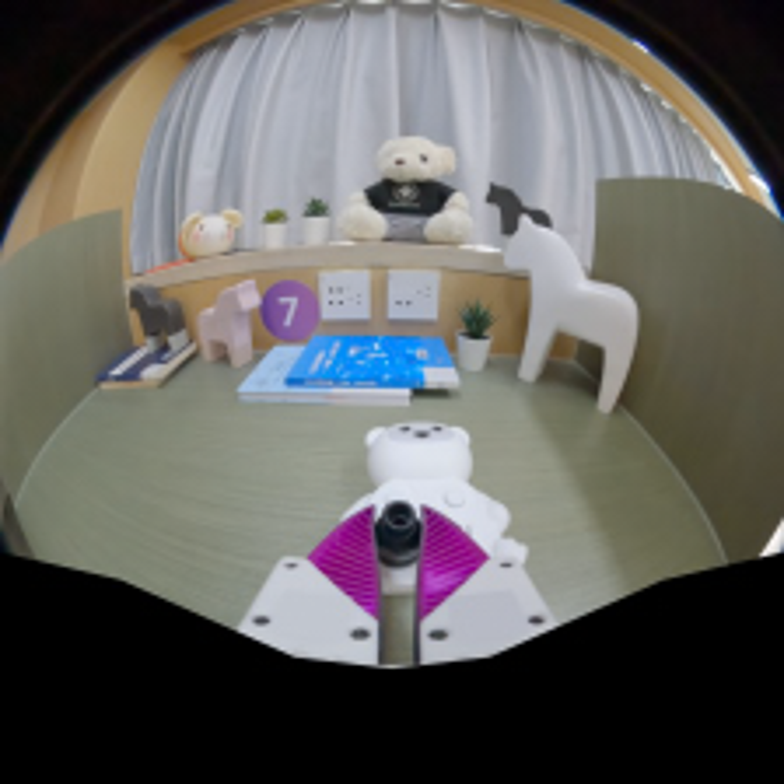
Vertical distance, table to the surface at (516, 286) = 13.6 cm
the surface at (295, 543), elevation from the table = 0.0 cm
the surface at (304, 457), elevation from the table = 0.0 cm
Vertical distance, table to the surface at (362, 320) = 6.1 cm
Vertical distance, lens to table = 21.3 cm
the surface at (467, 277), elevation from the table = 14.3 cm
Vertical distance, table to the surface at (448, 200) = 28.2 cm
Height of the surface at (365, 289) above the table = 11.6 cm
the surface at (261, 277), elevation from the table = 14.6 cm
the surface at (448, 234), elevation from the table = 21.5 cm
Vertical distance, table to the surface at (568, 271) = 18.8 cm
